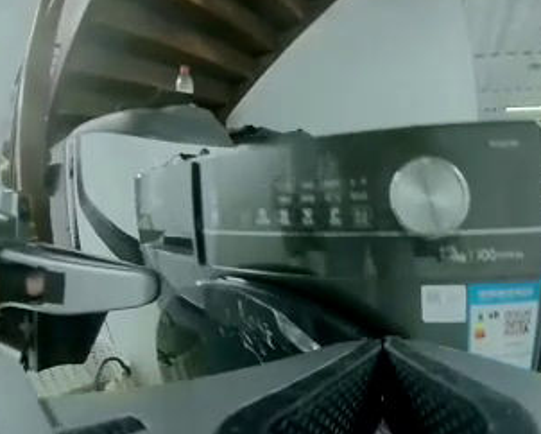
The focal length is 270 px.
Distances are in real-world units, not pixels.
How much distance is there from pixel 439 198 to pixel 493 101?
181.10 inches

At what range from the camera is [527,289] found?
154mm

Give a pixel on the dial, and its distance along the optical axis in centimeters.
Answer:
(430, 192), 18.3 centimeters

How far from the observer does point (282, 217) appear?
28.8 cm

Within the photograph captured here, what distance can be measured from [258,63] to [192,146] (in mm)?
1379

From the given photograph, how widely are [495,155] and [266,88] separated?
6.620 feet

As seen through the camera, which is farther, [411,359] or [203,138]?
[203,138]

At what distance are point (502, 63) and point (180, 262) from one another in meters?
4.51

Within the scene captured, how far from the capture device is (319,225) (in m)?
0.26

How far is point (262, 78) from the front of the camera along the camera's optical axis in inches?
77.10

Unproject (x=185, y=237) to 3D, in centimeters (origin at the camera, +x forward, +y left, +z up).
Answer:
(40.2, 11.9, -2.8)

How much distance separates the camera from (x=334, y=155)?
0.24 m

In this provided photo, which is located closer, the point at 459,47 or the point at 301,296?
the point at 301,296

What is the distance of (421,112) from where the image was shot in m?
1.42

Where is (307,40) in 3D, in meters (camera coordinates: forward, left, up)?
(1.706, -0.172, 1.223)

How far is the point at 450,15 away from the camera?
1.28 m

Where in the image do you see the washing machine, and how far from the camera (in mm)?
(348,221), 243 mm

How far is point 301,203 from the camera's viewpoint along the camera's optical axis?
0.27 m

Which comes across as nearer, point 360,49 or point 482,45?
point 360,49
